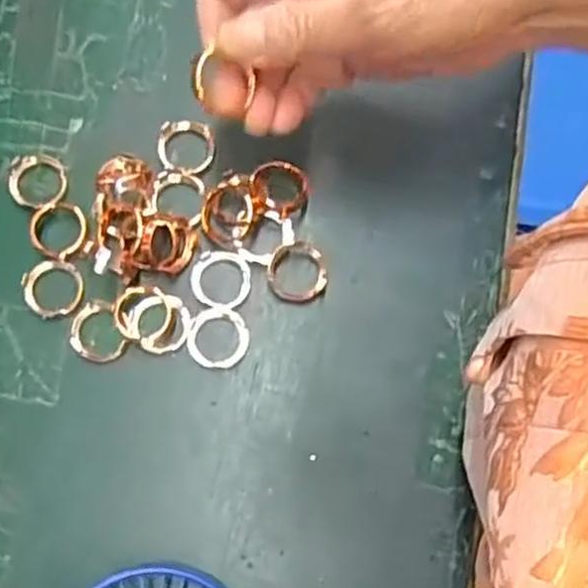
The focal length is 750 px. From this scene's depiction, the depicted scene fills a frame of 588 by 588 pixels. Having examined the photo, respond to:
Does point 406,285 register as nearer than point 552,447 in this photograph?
No

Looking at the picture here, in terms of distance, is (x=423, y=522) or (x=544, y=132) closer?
(x=423, y=522)

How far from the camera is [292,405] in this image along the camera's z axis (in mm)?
342

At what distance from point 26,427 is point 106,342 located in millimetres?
54

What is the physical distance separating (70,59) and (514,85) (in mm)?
223

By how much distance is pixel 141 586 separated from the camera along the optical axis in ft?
1.01

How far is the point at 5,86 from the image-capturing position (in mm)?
382

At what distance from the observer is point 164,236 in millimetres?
351

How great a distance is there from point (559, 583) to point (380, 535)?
129 mm

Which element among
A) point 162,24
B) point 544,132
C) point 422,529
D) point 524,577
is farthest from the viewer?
point 544,132

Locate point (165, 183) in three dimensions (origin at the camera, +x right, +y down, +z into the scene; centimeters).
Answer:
(-6.2, -5.2, 36.3)

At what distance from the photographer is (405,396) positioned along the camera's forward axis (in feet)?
1.12

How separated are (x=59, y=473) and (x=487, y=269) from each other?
0.22 metres

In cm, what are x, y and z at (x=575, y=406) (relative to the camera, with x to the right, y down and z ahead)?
(8.3, 3.4, 22.1)

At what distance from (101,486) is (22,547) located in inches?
1.74

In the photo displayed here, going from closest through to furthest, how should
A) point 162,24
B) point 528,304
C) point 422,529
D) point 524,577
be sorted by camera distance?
point 524,577, point 528,304, point 422,529, point 162,24

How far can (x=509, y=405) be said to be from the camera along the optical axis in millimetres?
242

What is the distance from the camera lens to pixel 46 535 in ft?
1.07

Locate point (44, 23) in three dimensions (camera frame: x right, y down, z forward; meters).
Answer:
(-0.128, -0.137, 0.391)

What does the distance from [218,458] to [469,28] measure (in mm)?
205

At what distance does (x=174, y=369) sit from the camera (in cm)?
34.4

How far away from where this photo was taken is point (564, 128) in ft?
1.67

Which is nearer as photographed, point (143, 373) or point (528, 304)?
point (528, 304)
